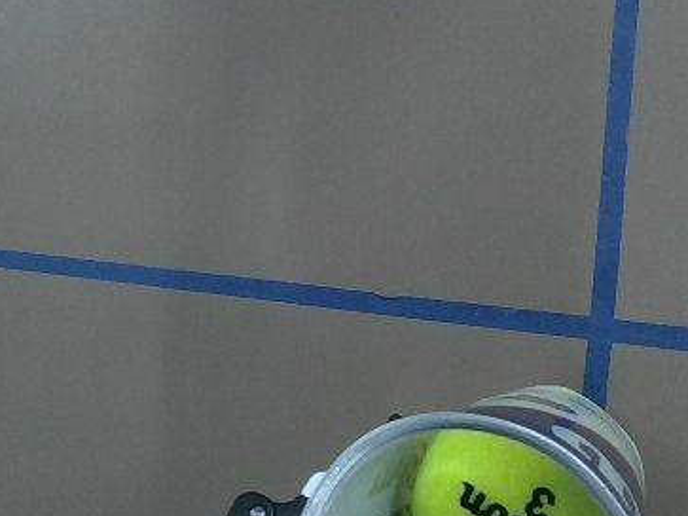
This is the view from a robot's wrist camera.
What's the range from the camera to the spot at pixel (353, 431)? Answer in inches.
16.1 inches
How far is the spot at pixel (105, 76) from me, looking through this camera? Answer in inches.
18.6 inches
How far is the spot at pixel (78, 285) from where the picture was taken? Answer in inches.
18.3 inches
